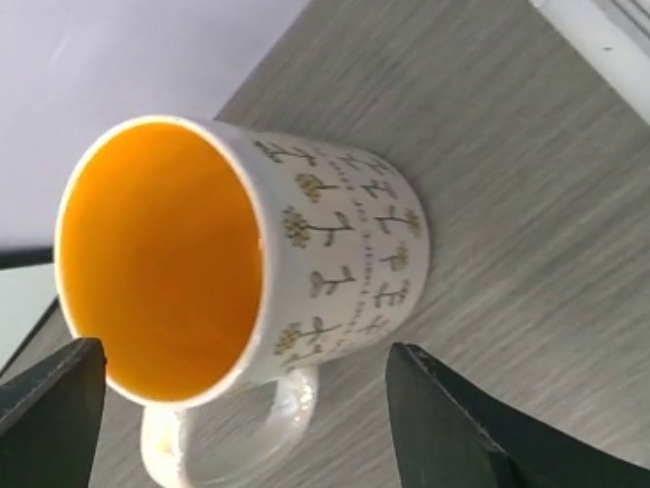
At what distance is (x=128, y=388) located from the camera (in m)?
0.204

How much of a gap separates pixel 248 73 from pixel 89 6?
0.100m

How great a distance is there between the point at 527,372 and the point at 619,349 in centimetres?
3.3

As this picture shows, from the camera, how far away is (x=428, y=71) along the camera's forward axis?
0.941 feet

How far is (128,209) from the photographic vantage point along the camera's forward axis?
23.0cm

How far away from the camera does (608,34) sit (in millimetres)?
260

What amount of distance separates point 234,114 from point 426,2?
101mm

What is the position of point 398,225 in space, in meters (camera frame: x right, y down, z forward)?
(0.026, -0.006, 0.252)

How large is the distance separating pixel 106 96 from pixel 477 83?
5.78 inches

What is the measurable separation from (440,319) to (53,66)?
0.179 metres

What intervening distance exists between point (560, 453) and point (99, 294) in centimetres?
17.0

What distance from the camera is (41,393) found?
0.106 m

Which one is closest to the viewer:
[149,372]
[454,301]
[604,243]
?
[149,372]

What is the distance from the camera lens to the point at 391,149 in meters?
0.295

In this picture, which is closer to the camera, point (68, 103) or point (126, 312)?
point (126, 312)

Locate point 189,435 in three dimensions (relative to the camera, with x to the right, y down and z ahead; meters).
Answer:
(-0.042, 0.060, 0.211)

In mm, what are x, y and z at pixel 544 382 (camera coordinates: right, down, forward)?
(82, 53, 268)

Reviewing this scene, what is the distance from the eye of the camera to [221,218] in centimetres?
26.8

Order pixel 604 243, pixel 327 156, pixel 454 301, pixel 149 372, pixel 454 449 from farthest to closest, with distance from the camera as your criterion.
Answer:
1. pixel 454 301
2. pixel 604 243
3. pixel 327 156
4. pixel 149 372
5. pixel 454 449

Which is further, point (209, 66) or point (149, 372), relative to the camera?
point (209, 66)

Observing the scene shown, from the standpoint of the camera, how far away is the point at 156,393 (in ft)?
0.662

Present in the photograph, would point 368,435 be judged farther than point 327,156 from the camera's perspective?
Yes

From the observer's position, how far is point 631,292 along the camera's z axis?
0.253 m
